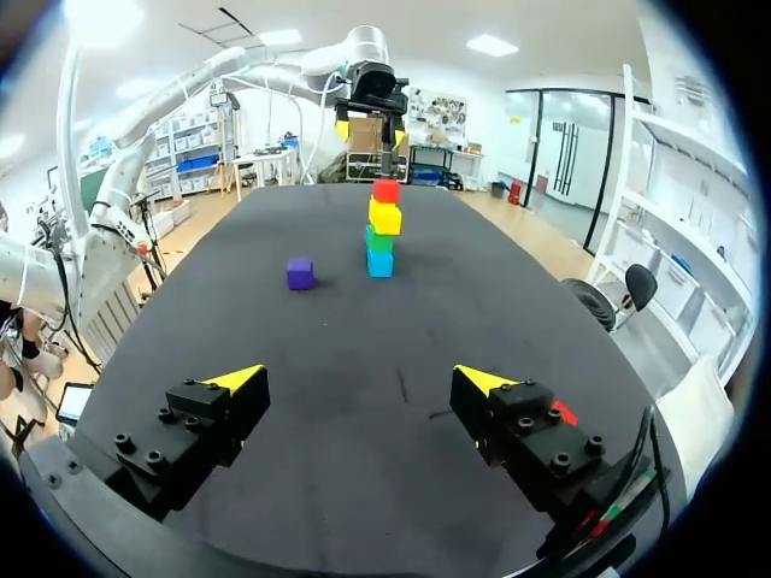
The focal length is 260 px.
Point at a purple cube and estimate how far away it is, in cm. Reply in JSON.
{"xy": [301, 279], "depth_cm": 30.9}
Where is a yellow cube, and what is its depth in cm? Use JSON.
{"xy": [383, 213], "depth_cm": 31.5}
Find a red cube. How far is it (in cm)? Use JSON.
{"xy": [387, 189], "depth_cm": 34.0}
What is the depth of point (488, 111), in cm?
375.8
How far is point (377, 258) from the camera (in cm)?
34.0
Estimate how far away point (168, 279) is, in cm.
31.6
